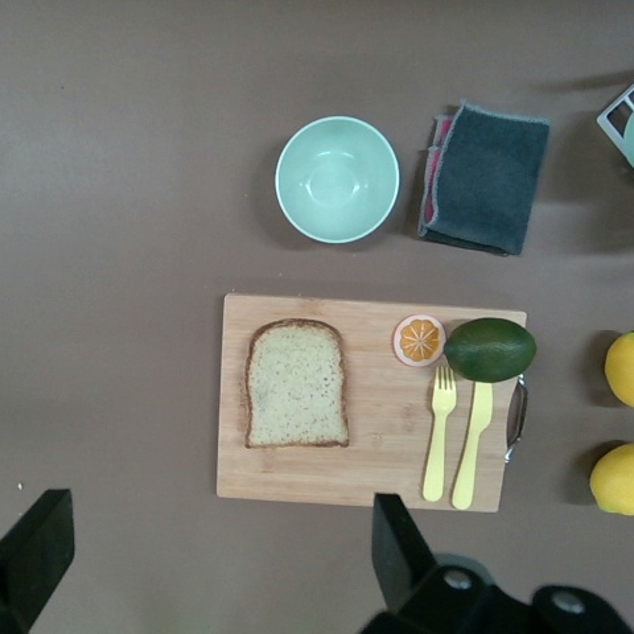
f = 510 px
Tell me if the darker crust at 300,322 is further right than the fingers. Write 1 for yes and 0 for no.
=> 1
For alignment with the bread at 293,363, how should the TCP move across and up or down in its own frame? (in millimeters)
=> 51 mm right, then 36 mm down
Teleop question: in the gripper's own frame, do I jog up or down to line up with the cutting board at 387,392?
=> Down
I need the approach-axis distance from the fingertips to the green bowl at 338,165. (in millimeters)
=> About 386 mm
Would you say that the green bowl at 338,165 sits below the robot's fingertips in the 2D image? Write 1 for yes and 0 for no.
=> 0
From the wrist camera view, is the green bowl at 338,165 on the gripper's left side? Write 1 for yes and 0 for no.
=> 0
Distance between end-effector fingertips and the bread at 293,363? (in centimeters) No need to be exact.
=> About 41 cm
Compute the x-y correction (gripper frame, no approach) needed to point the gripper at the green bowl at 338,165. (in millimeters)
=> 95 mm right, then 175 mm up
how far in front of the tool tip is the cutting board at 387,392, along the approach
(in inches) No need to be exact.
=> About 16 in
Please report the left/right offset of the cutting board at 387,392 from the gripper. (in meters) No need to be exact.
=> 0.16 m right
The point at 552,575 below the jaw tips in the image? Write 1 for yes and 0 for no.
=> 1
